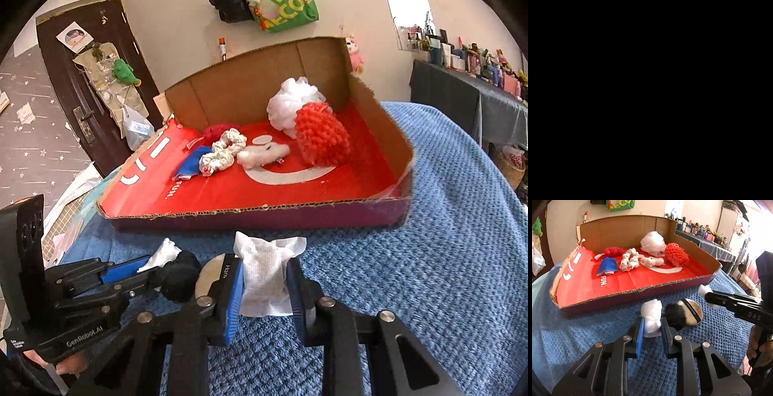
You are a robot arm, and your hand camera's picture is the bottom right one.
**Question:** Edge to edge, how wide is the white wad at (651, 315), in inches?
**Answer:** I'd say 0.9 in.

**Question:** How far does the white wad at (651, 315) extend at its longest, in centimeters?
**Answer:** Somewhere around 5.0 cm.

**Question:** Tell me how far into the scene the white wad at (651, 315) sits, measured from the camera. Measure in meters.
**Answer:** It's about 0.117 m away.

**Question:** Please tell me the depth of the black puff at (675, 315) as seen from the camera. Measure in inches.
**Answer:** 4.9 in, roughly.

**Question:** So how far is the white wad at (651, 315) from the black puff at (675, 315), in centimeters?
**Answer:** Approximately 3.3 cm.

